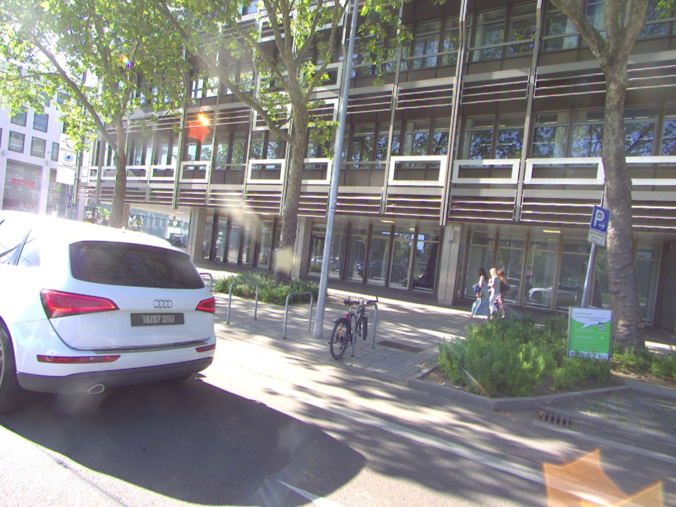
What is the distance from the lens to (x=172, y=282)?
13.0 feet

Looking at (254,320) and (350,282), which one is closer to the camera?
(254,320)

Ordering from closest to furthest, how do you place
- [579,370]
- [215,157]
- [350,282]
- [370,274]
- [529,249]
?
[579,370], [529,249], [350,282], [215,157], [370,274]

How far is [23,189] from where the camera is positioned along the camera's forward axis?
60133 mm

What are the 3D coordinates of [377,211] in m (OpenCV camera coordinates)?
(1.62, -1.63, 16.97)

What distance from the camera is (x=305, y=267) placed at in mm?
20629

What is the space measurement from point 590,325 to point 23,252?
26.6 feet

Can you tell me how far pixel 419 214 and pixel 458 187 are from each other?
1953mm

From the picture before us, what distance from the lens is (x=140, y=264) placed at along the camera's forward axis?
13.1 ft

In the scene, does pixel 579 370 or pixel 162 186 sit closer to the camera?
pixel 579 370

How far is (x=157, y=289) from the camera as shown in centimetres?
371

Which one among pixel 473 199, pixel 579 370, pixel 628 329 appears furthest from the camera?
pixel 473 199

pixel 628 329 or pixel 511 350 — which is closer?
pixel 511 350

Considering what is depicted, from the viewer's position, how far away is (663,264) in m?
15.5

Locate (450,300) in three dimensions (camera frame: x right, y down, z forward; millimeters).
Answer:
(4492, 1795, 16626)

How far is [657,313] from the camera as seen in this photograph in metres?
15.5

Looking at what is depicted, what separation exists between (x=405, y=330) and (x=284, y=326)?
12.1 ft

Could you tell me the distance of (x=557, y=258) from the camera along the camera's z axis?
1729 cm

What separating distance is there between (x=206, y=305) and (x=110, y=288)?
929 mm

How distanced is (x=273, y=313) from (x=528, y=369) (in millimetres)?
6453

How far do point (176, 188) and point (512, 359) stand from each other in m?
20.5

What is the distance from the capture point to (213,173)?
2183 centimetres

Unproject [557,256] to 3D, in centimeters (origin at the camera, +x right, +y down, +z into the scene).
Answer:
(902, 13, 1726)
